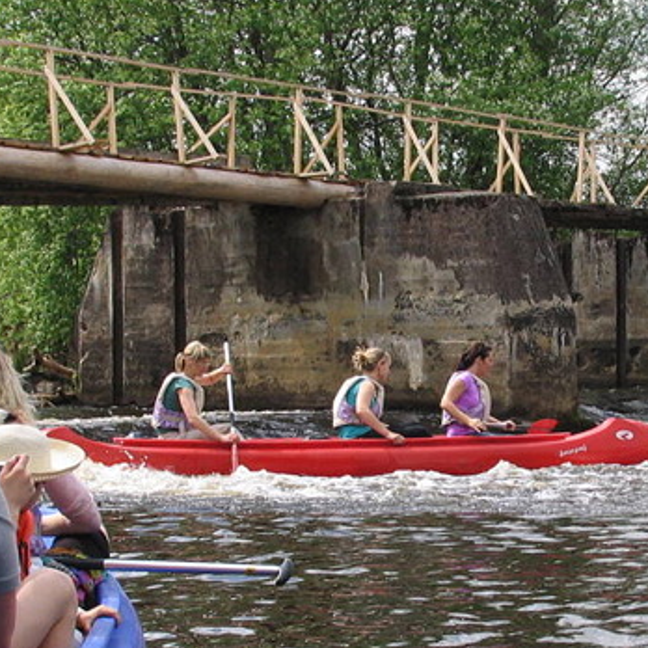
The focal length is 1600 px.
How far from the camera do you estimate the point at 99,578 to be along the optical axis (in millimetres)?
5881

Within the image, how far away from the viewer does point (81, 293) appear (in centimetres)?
2994

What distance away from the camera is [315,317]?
24.5 meters

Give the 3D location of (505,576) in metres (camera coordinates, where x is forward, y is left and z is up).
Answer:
(8.59, -0.98, -1.35)

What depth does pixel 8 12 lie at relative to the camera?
28.7 metres

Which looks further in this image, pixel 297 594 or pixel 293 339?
pixel 293 339

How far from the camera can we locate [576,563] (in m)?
9.11

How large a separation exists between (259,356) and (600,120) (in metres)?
14.8

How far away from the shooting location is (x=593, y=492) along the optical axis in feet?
43.8

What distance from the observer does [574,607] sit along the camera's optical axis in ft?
24.9

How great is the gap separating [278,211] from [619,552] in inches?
624

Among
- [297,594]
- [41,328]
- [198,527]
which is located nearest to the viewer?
[297,594]

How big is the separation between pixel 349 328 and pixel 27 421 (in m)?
19.1

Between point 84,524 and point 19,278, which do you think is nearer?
point 84,524

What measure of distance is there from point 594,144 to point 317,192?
6699 mm

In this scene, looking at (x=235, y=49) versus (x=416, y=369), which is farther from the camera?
(x=235, y=49)

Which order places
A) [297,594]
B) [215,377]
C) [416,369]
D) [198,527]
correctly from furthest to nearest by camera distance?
[416,369] > [215,377] > [198,527] > [297,594]

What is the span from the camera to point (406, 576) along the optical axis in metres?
8.62

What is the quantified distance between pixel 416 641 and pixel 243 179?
16.2 metres

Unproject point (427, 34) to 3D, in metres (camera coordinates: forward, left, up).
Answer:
(31.47, -1.97, 5.54)

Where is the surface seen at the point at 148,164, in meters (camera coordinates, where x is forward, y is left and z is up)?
(20.89, 2.29, 2.06)

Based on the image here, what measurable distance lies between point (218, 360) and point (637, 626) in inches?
733

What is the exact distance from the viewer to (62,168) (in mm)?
20092
